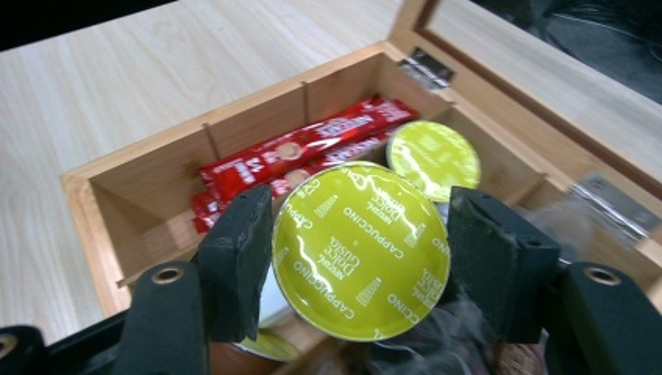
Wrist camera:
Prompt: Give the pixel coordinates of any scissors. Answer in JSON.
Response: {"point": null}

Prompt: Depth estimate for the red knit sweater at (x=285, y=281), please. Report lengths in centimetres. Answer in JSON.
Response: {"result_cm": null}

